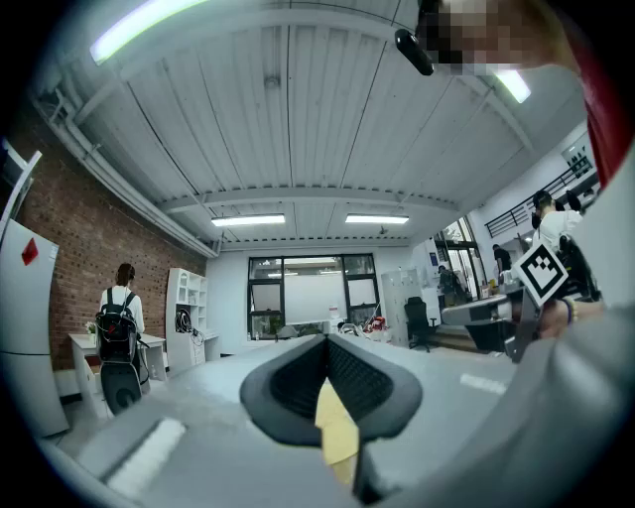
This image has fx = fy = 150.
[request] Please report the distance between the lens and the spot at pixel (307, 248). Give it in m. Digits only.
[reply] 3.94
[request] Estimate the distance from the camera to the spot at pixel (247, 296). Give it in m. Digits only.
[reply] 3.41
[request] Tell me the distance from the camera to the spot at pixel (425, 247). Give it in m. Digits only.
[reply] 4.22
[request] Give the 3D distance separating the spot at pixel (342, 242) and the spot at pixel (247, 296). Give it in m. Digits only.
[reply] 2.79
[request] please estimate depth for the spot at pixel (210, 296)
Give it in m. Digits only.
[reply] 3.12
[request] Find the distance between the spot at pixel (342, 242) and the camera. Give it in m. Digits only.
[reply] 3.89
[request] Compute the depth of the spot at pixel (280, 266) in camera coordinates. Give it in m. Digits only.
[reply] 3.85
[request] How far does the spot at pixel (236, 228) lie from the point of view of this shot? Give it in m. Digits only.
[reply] 2.94
